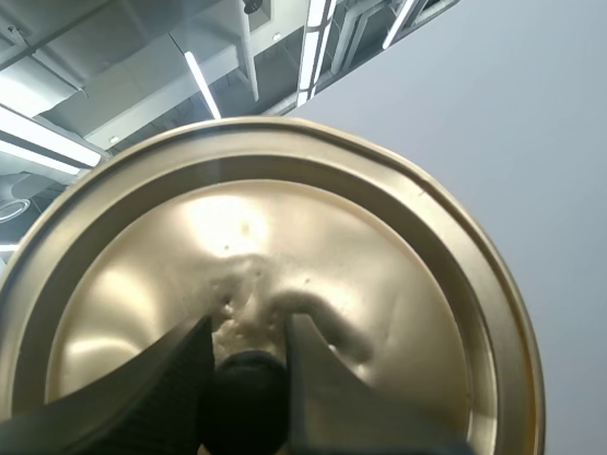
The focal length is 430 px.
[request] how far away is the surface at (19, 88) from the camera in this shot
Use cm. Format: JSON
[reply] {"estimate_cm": 222.3}
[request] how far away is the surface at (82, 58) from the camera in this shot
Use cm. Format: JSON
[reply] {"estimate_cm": 227.9}
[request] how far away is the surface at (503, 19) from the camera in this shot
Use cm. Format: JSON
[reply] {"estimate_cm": 46.5}
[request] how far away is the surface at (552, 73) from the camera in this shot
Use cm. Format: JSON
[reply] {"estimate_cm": 44.8}
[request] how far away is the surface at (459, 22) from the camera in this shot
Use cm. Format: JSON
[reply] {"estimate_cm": 46.7}
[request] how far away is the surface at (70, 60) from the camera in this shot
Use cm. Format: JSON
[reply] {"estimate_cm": 224.9}
